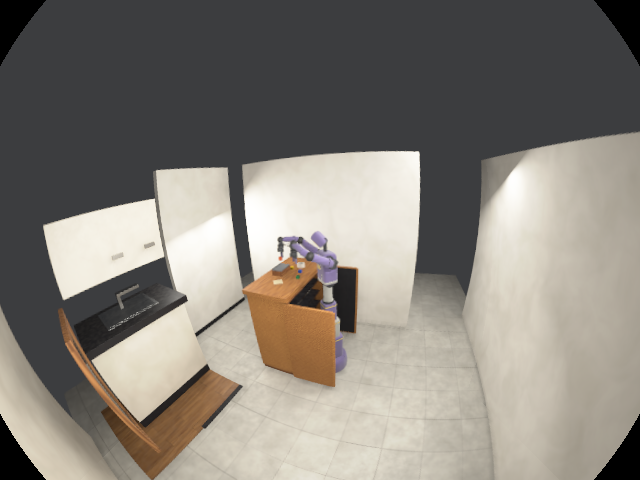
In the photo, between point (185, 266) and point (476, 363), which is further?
point (185, 266)

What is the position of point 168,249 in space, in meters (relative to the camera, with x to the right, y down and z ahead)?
(-2.088, 0.131, 2.526)

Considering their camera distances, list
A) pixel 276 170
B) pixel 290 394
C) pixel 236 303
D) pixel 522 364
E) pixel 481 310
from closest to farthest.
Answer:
pixel 522 364, pixel 290 394, pixel 481 310, pixel 276 170, pixel 236 303

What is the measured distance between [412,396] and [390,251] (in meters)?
1.91

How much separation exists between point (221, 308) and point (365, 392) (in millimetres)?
2788

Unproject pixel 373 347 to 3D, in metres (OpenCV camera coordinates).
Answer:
(0.750, 1.508, 2.765)

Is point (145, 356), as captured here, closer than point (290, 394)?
Yes

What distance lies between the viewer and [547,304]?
97.1cm

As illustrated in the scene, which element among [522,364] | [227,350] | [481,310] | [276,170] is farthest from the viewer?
[276,170]

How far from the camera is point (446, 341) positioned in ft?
8.61

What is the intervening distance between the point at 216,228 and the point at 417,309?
378.9 centimetres

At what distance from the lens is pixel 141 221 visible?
1.59 metres

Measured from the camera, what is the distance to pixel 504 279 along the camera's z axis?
5.919 ft

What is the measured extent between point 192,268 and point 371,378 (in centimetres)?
293.4

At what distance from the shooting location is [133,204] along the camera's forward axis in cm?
149.1

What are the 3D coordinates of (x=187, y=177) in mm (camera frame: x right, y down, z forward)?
(-1951, -920, 2737)

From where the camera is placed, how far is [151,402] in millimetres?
1380

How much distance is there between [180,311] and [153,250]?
72.9 centimetres

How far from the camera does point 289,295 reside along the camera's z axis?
2.05m

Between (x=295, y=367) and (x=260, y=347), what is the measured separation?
497 mm

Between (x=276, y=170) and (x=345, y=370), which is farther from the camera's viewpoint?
(x=276, y=170)

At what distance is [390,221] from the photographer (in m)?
2.82

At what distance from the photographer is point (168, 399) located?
159.9 centimetres
